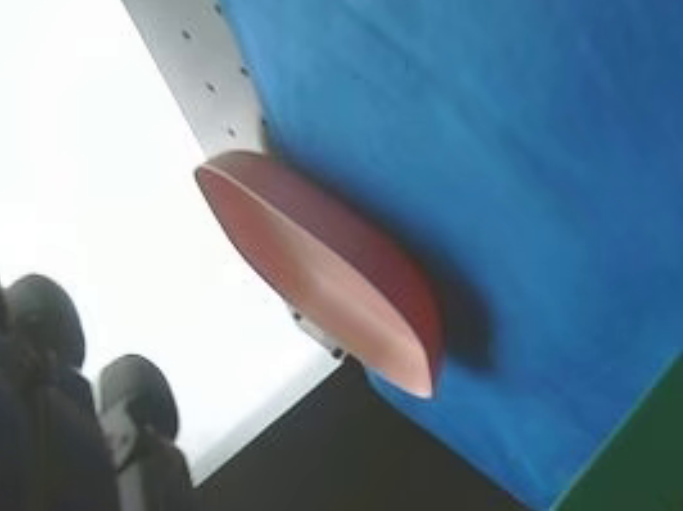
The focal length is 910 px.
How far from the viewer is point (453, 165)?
24.0 cm

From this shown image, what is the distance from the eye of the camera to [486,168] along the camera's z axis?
0.228 metres

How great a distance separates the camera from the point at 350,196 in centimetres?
31.7

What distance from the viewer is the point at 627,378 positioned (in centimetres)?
27.1

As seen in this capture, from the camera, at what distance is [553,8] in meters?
0.163

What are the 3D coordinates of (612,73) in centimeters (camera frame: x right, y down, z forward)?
(4.6, -3.0, 16.5)

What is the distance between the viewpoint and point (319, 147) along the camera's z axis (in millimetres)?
298

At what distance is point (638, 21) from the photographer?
0.150 meters

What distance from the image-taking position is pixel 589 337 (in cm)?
26.6

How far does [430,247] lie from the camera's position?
0.304m
